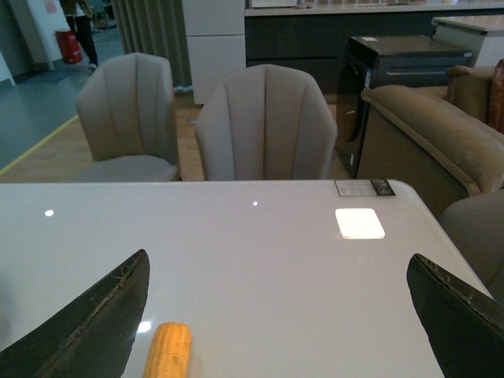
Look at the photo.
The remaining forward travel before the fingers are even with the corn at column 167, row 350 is 0.158 metres.
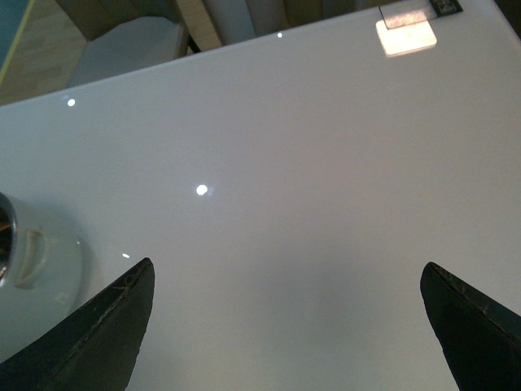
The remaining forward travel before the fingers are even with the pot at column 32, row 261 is 0.241 metres.
